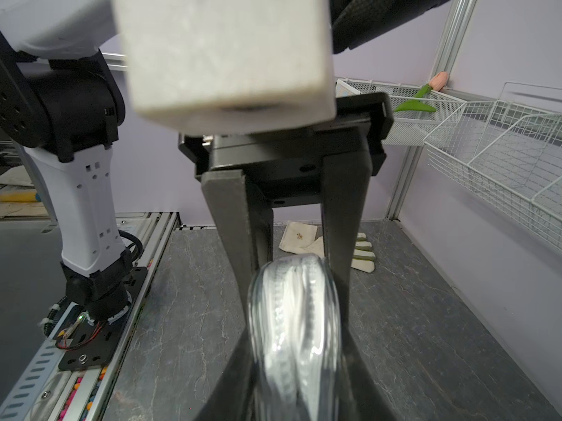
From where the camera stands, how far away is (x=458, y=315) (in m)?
0.513

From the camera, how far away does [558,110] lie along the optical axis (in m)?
0.368

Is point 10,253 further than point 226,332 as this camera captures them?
Yes

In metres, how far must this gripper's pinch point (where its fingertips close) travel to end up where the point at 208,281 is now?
0.501

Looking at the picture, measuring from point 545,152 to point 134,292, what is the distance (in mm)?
822

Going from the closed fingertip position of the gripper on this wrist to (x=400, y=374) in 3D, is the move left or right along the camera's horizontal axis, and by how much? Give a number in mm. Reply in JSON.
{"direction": "right", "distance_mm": 206}

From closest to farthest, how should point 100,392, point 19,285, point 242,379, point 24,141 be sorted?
point 242,379 → point 24,141 → point 100,392 → point 19,285

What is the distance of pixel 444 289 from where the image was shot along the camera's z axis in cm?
56.9

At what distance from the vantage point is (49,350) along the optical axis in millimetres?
424

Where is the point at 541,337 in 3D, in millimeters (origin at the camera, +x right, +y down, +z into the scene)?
(471, 214, 409)

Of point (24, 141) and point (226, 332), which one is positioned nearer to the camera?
point (24, 141)

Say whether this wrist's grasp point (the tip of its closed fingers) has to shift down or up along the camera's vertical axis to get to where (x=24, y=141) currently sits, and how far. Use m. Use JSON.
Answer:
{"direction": "up", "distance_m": 0.115}

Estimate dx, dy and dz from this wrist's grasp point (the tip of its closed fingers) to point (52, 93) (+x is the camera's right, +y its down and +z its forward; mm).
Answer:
(-232, -157, 147)

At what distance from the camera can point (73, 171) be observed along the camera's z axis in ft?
0.943

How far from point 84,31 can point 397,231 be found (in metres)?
0.801

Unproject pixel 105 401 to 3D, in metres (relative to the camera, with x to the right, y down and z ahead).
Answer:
(-0.262, 0.267, 0.374)

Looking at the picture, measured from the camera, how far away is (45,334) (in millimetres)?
436

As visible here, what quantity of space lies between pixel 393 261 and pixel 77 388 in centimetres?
68.6

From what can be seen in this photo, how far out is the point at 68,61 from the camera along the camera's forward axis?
0.251m

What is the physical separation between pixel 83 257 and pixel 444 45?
2.846 ft

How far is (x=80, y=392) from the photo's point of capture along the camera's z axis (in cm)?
37.9

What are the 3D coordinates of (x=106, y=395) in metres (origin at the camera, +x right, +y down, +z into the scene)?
(-0.265, 0.264, 0.379)

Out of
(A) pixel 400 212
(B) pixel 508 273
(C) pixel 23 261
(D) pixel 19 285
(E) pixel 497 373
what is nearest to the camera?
(E) pixel 497 373

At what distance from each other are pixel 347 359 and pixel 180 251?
626mm

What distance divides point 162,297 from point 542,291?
733 millimetres

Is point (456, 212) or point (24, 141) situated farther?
point (456, 212)

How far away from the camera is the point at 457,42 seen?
557 millimetres
